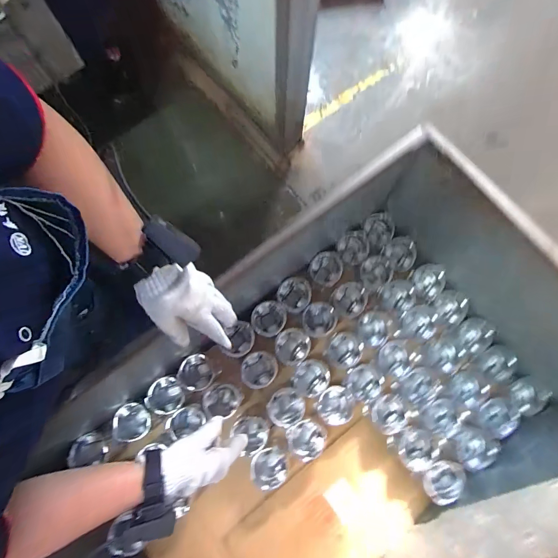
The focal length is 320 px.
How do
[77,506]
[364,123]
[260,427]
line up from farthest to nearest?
[364,123] → [260,427] → [77,506]

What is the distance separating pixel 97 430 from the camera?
0.784 metres

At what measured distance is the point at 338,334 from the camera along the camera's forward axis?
86.9 cm

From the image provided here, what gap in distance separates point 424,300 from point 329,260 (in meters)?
0.290

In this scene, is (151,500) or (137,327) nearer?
(151,500)

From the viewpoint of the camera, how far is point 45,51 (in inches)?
33.27

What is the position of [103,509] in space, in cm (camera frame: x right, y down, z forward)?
(-22.5, 29.6, 40.7)

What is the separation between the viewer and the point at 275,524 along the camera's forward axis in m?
0.822

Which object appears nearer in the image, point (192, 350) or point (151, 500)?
point (151, 500)

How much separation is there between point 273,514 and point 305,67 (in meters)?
1.470

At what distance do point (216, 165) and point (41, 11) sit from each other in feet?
2.688

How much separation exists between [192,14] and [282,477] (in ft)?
5.507

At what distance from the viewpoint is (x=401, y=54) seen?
151.6 cm

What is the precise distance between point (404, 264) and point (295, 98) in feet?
2.730

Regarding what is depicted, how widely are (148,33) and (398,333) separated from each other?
1.583m

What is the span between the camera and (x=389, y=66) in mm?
1493

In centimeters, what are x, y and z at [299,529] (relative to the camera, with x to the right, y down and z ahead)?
(5.4, 65.0, 82.4)

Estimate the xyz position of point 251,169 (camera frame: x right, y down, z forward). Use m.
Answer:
(-0.129, -0.520, 1.507)

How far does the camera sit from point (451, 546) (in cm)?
67.8

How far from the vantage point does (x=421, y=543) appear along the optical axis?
73.4 cm

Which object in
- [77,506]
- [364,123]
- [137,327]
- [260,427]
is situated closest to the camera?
[77,506]

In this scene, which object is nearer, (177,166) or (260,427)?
(260,427)

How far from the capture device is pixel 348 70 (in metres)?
1.488
